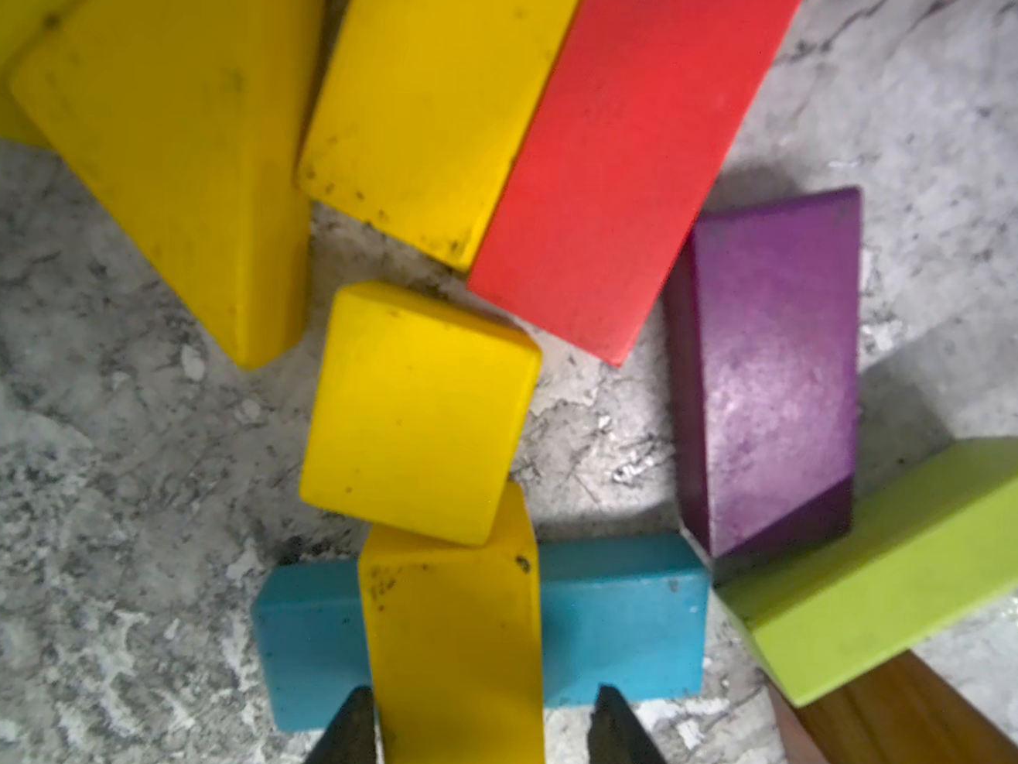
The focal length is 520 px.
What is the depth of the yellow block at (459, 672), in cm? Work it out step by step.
Actual size ≈ 2.7 cm
Edge pixels: (373, 680), (540, 666)
Size in pixels = √((540 - 373)² + (680 - 666)²) = 168 px
Distance = focal length · actual size / size in pixels = 520 · 2.7 / 168 = 8.4 cm
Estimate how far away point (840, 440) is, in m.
0.091
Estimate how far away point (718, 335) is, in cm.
8.5
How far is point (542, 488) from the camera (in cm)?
10.7
